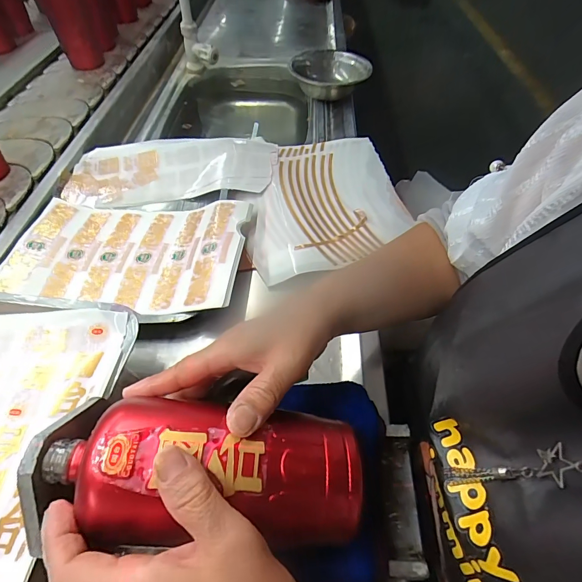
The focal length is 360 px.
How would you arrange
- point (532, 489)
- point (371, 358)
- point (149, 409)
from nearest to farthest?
point (532, 489)
point (149, 409)
point (371, 358)

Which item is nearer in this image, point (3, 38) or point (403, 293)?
point (403, 293)

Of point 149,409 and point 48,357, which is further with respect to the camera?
point 48,357

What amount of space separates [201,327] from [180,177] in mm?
293

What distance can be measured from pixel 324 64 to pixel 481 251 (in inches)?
25.27

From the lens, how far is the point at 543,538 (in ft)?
0.577

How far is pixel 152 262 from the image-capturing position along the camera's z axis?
0.470m

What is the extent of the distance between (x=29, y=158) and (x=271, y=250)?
476 mm

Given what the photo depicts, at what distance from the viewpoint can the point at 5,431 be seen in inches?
11.88

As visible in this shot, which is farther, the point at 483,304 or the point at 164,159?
the point at 164,159

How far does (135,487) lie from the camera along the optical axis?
0.189 m

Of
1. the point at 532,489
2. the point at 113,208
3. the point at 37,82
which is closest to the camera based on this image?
the point at 532,489

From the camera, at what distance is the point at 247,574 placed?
160 mm

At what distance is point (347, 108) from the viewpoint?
68.8 cm

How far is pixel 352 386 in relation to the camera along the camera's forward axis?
0.313 meters

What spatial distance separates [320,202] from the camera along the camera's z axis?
529 mm

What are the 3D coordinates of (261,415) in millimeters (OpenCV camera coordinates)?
(-18, 76, 217)

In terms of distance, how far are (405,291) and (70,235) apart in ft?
1.501

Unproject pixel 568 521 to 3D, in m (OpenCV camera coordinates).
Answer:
(0.131, 0.109, 0.168)

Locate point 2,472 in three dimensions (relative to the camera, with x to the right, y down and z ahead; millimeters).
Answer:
(-229, 144, 282)

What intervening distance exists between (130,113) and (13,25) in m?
0.464

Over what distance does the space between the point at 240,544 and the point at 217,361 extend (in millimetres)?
107

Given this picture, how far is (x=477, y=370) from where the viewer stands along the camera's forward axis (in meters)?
0.218
